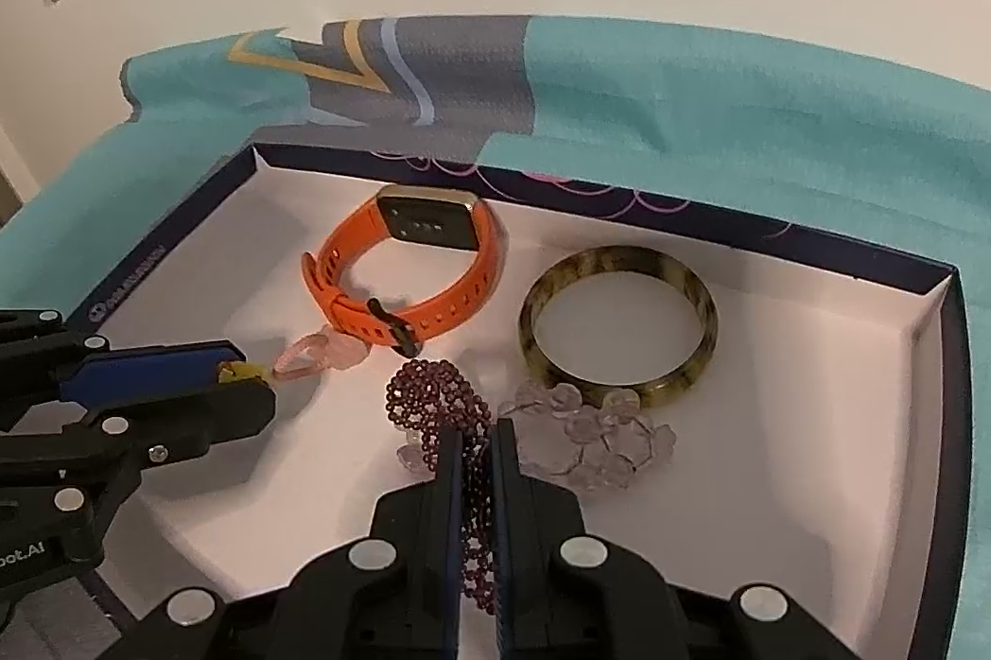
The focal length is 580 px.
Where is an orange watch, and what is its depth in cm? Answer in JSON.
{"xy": [417, 215], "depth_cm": 21.4}
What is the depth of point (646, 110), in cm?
25.3
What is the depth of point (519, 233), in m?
0.21
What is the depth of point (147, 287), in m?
0.23
